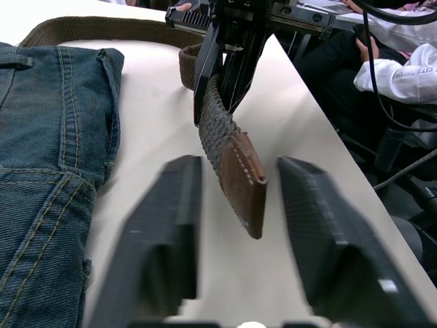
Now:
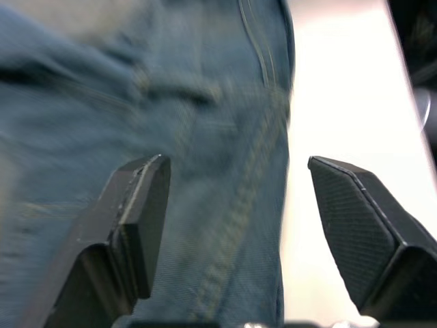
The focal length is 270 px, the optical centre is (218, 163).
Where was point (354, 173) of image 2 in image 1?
on the gripper
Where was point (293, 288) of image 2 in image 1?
out of view
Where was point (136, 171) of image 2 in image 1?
on the gripper
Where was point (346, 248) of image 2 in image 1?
on the gripper
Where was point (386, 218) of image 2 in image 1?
on the gripper
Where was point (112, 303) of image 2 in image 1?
on the gripper
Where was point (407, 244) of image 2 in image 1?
on the gripper
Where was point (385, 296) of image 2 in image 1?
on the gripper
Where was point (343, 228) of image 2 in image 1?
on the gripper
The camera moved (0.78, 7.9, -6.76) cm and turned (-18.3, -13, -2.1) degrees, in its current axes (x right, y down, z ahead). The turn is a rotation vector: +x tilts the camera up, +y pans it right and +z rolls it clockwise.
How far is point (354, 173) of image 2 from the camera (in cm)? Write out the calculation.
Match in image 1: it moves with the camera, so can't triangulate
Depth ≈ 7.3 cm
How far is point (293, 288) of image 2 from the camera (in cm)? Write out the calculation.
Match in image 1: out of view, so can't triangulate
Depth ≈ 13.8 cm
